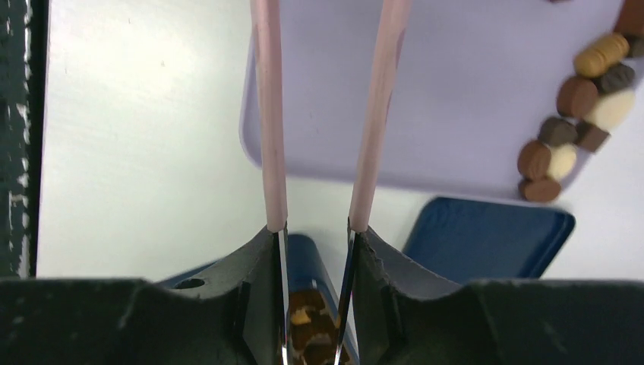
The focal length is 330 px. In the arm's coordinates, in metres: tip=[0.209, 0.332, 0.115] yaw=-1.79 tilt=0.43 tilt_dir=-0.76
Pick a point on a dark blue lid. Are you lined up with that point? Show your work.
Dark blue lid: pixel (477, 239)
Going straight down, the gripper lands at: (284, 137)
Offset right in the image ~ 0.189 m
Offset up in the image ~ -0.126 m
Image right, in the arm's axes = (cos(yaw), sin(yaw)) = (cos(-1.79), sin(-1.79)) = (-0.217, -0.976)
Image up, in the arm's axes = (-sin(yaw), cos(yaw)) = (0.976, -0.217)
Move = offset right * image right + offset up * image up = 0.189 * (-0.217, -0.976) + (-0.126) * (0.976, -0.217) = (-0.164, -0.157) m
New position = tip + move = (0.209, 0.332) + (-0.164, -0.157) = (0.045, 0.175) m
Distance to move = sqrt((-0.164)**2 + (-0.157)**2) = 0.227 m
Lined up (within 0.02 m)? 0.227 >= 0.02, so no
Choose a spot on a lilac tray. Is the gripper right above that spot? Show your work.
Lilac tray: pixel (490, 49)
Going straight down, the gripper lands at: (284, 137)
Offset right in the image ~ 0.150 m
Offset up in the image ~ 0.056 m
Image right, in the arm's axes = (cos(yaw), sin(yaw)) = (cos(-1.79), sin(-1.79)) = (-0.217, -0.976)
Image up, in the arm's axes = (-sin(yaw), cos(yaw)) = (0.976, -0.217)
Move = offset right * image right + offset up * image up = 0.150 * (-0.217, -0.976) + 0.056 * (0.976, -0.217) = (0.022, -0.159) m
New position = tip + move = (0.209, 0.332) + (0.022, -0.159) = (0.231, 0.173) m
Distance to move = sqrt(0.022**2 + (-0.159)**2) = 0.161 m
Lined up (within 0.02 m)? 0.161 >= 0.02, so no
